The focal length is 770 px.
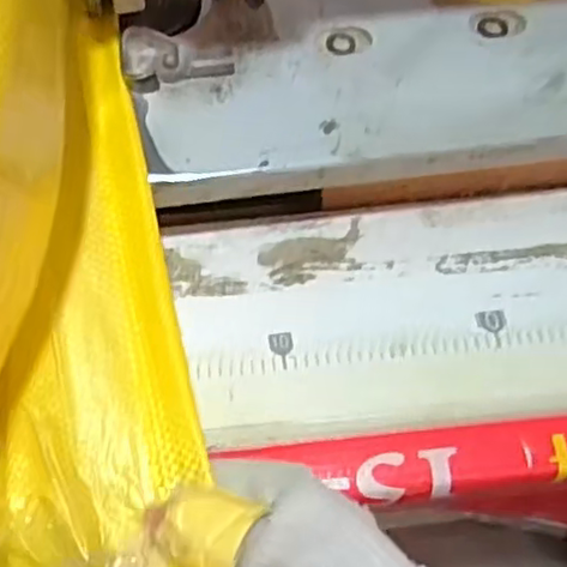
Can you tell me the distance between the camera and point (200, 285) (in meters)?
0.37

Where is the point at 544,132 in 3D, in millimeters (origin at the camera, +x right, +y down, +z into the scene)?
(116, -67, 367)

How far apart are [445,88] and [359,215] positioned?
7.2 cm

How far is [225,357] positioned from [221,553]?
12.3 cm

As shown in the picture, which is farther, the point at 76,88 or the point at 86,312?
the point at 76,88

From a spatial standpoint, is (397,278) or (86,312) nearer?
(86,312)

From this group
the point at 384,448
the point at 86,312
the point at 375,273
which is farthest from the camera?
the point at 375,273

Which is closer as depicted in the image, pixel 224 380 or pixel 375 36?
pixel 224 380

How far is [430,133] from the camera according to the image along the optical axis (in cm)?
36.1

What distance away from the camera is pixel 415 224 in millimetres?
401

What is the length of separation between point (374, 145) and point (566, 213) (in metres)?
0.12

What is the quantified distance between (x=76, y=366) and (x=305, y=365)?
4.44 inches

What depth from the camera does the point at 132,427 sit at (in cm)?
28.8

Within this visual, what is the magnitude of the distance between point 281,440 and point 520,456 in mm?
102

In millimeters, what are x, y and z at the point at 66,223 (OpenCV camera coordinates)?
(-93, -26, 322)

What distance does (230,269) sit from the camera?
0.38 m

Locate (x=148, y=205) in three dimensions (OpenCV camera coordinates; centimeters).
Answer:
(-5.8, -3.3, 32.7)

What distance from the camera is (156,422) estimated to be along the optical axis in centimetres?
29.0

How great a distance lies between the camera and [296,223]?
39.5 centimetres

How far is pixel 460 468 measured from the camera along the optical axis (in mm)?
340

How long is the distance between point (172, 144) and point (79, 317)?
0.09 metres

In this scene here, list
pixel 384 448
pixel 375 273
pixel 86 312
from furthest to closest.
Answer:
pixel 375 273
pixel 384 448
pixel 86 312

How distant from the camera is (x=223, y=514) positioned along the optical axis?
252mm
